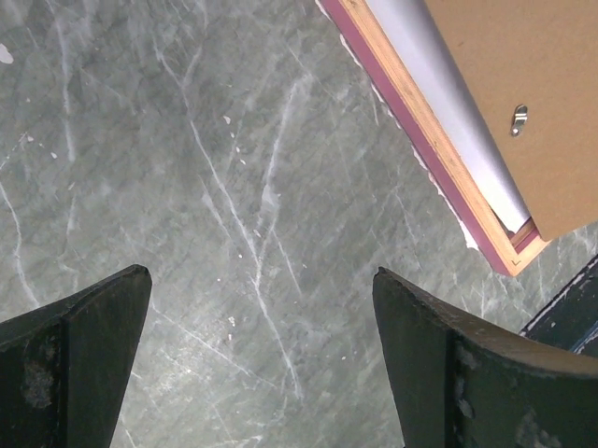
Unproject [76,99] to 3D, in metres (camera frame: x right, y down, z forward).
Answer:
(-0.137, -0.077, 0.239)

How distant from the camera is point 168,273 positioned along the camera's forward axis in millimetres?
275

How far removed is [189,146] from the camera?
0.266 m

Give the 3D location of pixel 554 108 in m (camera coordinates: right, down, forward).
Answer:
(0.177, -0.080, 0.289)

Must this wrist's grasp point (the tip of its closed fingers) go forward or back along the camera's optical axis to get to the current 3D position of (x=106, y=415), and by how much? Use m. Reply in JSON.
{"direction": "back", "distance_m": 0.039}

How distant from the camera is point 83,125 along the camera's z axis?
0.243 meters

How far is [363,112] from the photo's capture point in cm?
30.3

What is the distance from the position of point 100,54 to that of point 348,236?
0.211 metres

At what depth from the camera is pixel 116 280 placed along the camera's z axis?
120 millimetres

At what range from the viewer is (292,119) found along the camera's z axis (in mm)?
286

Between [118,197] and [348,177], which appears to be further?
[348,177]

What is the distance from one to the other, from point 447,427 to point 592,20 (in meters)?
0.280

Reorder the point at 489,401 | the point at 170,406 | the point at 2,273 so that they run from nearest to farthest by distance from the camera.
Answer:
1. the point at 489,401
2. the point at 2,273
3. the point at 170,406

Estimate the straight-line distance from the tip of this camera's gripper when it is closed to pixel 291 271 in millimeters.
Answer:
158

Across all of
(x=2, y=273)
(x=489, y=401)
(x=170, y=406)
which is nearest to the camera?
(x=489, y=401)

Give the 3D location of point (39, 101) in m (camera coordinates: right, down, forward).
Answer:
(-0.156, -0.074, 0.233)

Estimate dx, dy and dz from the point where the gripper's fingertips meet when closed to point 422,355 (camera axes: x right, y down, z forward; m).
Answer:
(0.045, 0.014, -0.048)

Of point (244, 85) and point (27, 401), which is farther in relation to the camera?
point (244, 85)

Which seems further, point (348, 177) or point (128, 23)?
point (348, 177)

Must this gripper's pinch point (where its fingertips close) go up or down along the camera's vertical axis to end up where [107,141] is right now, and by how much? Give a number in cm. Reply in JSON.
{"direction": "up", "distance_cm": 7.1}

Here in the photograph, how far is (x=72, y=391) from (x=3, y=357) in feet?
0.092

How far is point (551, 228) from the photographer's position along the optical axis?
345 mm

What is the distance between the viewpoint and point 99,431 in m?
0.105

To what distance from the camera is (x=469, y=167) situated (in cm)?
33.2

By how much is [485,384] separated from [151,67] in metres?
0.253

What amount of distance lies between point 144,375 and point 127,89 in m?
0.197

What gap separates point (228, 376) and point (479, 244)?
237mm
